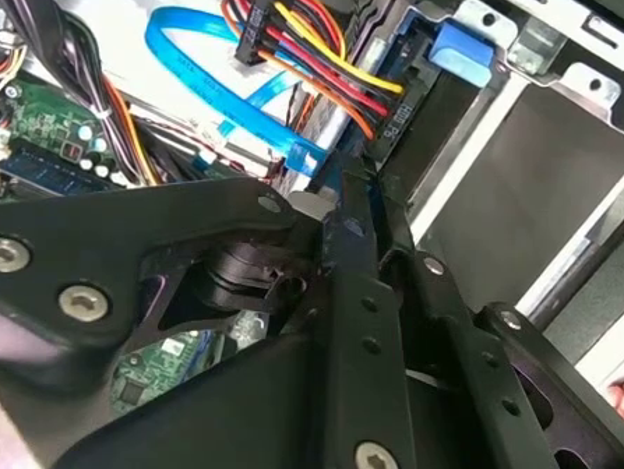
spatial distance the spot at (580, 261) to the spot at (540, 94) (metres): 0.13
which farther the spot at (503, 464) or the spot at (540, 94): spot at (540, 94)
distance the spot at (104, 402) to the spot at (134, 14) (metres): 0.27
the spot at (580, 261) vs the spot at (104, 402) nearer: spot at (104, 402)
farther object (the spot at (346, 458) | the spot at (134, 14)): spot at (134, 14)
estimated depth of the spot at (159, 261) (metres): 0.09
